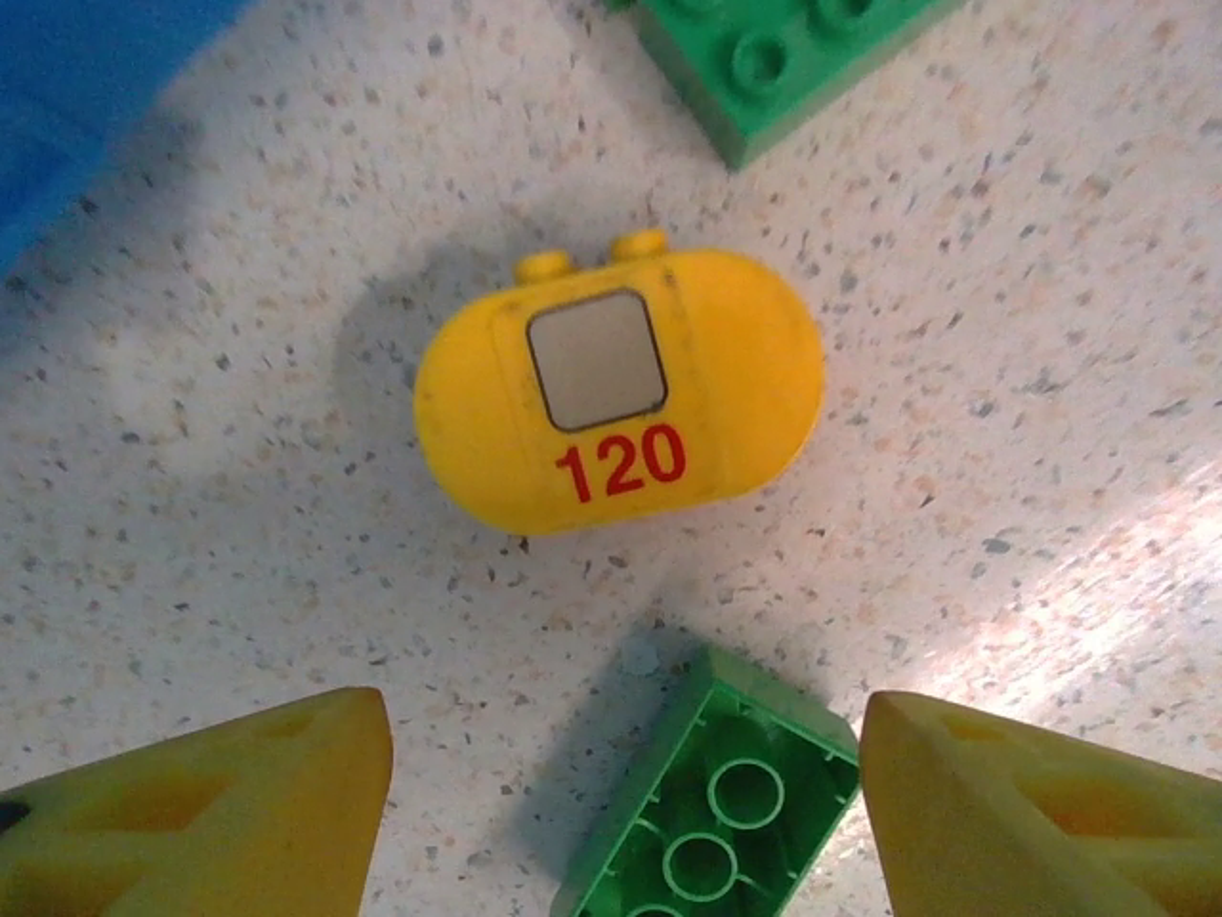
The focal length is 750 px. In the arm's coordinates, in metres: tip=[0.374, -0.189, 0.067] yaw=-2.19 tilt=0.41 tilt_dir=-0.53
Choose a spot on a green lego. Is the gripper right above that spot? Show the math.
Green lego: at (739, 788)
Spot straight below the gripper: (634, 610)
Offset right in the picture ≈ 0.020 m
Offset up in the picture ≈ -0.028 m
Picture right, in the arm's axes = (cos(yaw), sin(yaw)) = (cos(-2.19), sin(-2.19)) = (-0.580, -0.814)
Picture up, in the arm's axes = (-sin(yaw), cos(yaw)) = (0.814, -0.580)
Move = offset right · picture right + offset up · picture up = 0.020 · (-0.580, -0.814) + (-0.028) · (0.814, -0.580) = (-0.034, 0.000) m
Goal = tip + move = (0.374, -0.189) + (-0.034, 0.000) = (0.340, -0.189) m
Distance to move = √((-0.034)² + 0.000²) = 0.034 m
Lined up (within 0.02 m)? 0.034 ≥ 0.02, so no
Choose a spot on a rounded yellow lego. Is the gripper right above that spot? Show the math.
Rounded yellow lego: at (646, 383)
Spot straight below the gripper: (634, 610)
Offset right in the picture ≈ 0.003 m
Offset up in the picture ≈ 0.044 m
Picture right, in the arm's axes = (cos(yaw), sin(yaw)) = (cos(-2.19), sin(-2.19)) = (-0.580, -0.814)
Picture up, in the arm's axes = (-sin(yaw), cos(yaw)) = (0.814, -0.580)
Move = offset right · picture right + offset up · picture up = 0.003 · (-0.580, -0.814) + 0.044 · (0.814, -0.580) = (0.034, -0.028) m
Goal = tip + move = (0.374, -0.189) + (0.034, -0.028) = (0.408, -0.217) m
Distance to move = √(0.034² + (-0.028)²) = 0.044 m
Lined up (within 0.02 m)? 0.044 ≥ 0.02, so no
